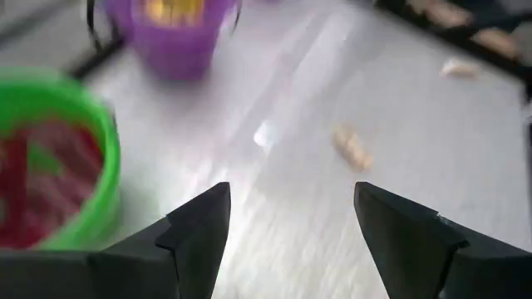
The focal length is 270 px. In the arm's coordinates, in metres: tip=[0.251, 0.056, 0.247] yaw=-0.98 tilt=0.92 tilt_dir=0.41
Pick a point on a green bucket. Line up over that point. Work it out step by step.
Green bucket: at (37, 96)
Going straight down, the gripper lands at: (227, 275)
Error right in the image ≈ -0.192 m
Error up in the image ≈ 0.124 m
Image right, in the arm's axes = (cos(yaw), sin(yaw)) = (cos(-0.98), sin(-0.98)) = (0.557, -0.830)
Image up, in the arm's axes = (-sin(yaw), cos(yaw)) = (0.830, 0.557)
Move = error right × image right + error up × image up = -0.192 × (0.557, -0.830) + 0.124 × (0.830, 0.557) = (-0.004, 0.228) m
Goal = tip + move = (0.251, 0.056) + (-0.004, 0.228) = (0.247, 0.284) m
Distance to move = √((-0.004)² + 0.228²) = 0.228 m
Already lined up (within 0.02 m)? 0.228 ≥ 0.02, so no
